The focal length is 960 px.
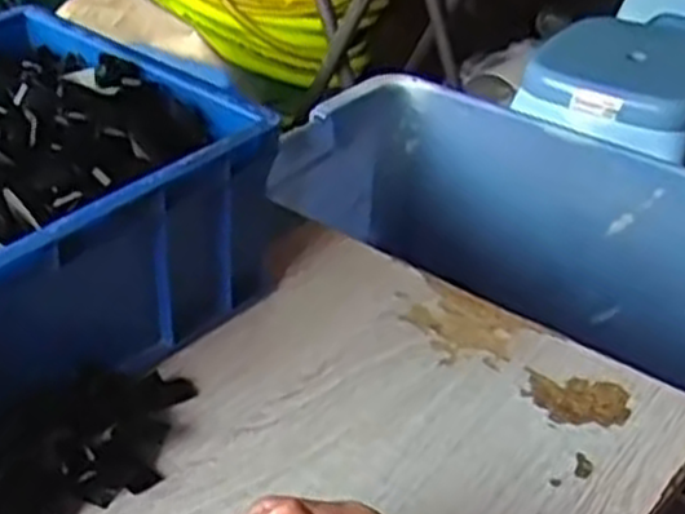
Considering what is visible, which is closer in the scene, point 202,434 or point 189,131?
point 202,434

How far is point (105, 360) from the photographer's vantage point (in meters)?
0.566

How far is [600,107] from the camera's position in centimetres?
156.4

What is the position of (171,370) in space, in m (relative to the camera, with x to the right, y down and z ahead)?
(-0.105, 0.069, 0.578)

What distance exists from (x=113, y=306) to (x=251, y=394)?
0.098 meters

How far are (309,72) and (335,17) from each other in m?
0.154

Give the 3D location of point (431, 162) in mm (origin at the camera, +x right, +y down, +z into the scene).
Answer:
(89, -96, 1041)

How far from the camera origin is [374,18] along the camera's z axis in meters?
2.244

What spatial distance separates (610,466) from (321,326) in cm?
19.7

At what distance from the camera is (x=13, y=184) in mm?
499

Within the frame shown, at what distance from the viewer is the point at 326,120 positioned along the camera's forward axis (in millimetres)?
965

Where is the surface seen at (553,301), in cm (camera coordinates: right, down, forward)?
(21.3, 4.8, 102.0)

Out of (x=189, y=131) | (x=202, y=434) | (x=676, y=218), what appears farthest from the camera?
(x=676, y=218)

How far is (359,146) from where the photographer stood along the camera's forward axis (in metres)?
1.058

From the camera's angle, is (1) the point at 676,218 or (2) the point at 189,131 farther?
(1) the point at 676,218

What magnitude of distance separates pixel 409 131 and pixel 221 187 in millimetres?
503

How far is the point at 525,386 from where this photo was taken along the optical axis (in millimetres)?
587

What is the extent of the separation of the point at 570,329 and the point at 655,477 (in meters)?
0.496

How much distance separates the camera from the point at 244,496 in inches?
19.86

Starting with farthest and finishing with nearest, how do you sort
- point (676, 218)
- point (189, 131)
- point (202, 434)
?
point (676, 218)
point (189, 131)
point (202, 434)

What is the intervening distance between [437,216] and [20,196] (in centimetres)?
62.4

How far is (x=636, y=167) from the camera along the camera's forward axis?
92.2 centimetres
